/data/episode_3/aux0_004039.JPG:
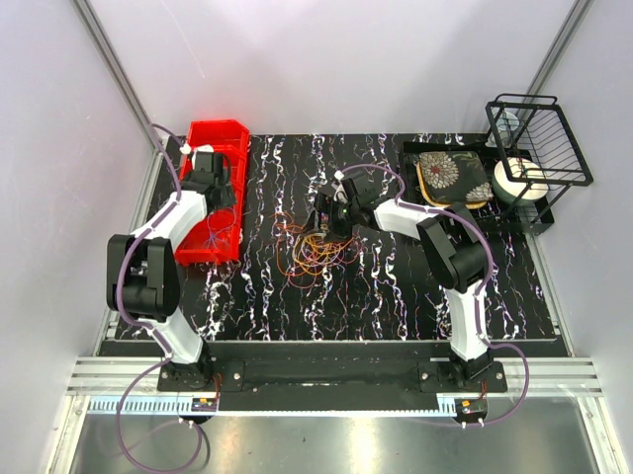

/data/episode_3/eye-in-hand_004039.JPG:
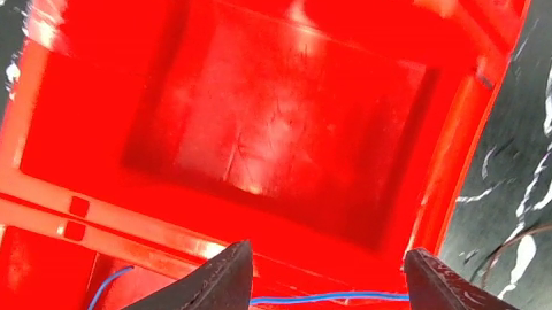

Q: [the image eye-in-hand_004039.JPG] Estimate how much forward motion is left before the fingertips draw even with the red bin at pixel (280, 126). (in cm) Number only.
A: 10.0
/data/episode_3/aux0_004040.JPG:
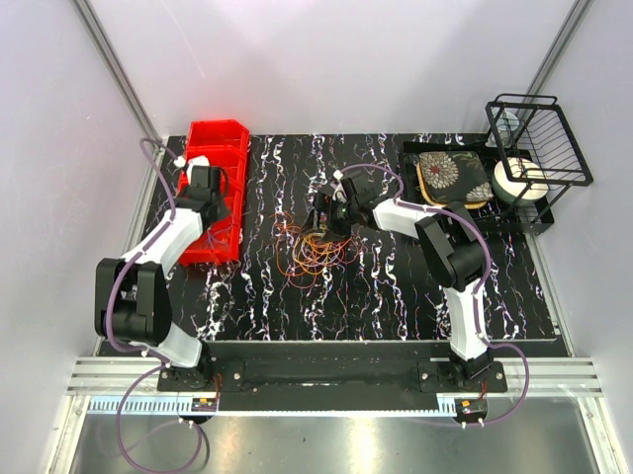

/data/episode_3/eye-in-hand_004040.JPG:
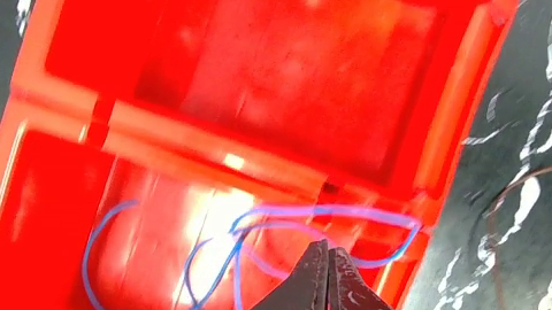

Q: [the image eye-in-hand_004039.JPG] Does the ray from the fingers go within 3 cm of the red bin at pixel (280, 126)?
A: Nope.
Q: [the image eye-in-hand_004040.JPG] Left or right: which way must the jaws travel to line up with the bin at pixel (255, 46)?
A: left
